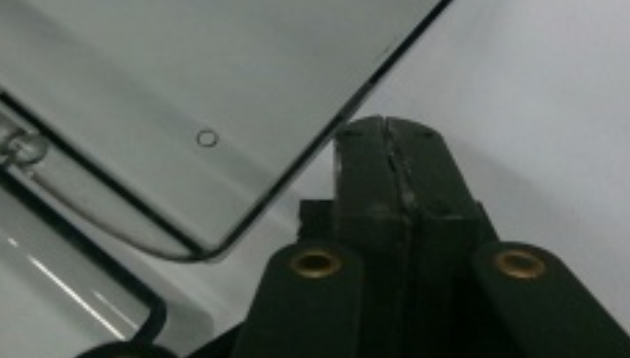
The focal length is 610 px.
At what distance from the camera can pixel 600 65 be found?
0.416 feet

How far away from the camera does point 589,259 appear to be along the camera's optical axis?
4.61 inches

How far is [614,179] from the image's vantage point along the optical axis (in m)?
0.12

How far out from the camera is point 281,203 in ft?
0.38

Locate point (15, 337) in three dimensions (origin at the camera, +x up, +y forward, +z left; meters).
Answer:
(-0.030, 0.119, 0.057)

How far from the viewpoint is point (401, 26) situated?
132 millimetres

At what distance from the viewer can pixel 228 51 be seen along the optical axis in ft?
0.43

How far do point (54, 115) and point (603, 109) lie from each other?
116 millimetres

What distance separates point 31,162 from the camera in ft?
0.26

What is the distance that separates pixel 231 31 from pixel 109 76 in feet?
0.09

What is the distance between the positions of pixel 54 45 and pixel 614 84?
0.12 meters

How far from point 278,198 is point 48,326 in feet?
0.16

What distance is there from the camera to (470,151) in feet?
0.41

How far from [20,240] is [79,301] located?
1.8 cm

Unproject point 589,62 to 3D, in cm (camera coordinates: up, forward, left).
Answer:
(2.5, 12.7, -6.0)

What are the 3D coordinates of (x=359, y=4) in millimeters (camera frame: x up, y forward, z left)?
(40, 134, -10)

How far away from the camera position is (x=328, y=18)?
0.439 feet
